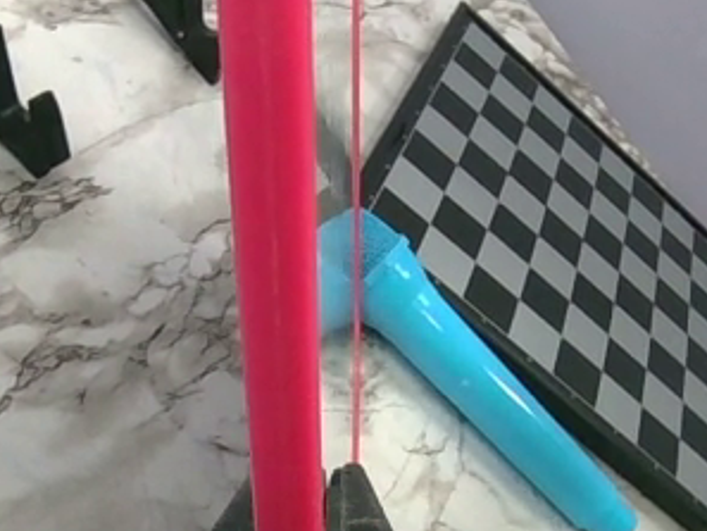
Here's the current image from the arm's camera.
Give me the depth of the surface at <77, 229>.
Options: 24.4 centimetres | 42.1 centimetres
42.1 centimetres
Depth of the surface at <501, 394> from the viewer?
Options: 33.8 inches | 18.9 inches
18.9 inches
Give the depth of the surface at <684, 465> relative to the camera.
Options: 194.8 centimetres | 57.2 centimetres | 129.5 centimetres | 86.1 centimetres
57.2 centimetres
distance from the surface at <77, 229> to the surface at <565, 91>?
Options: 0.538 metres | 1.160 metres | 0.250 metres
0.538 metres
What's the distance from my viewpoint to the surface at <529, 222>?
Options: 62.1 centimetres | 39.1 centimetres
62.1 centimetres
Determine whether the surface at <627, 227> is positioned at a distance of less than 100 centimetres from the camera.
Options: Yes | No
Yes
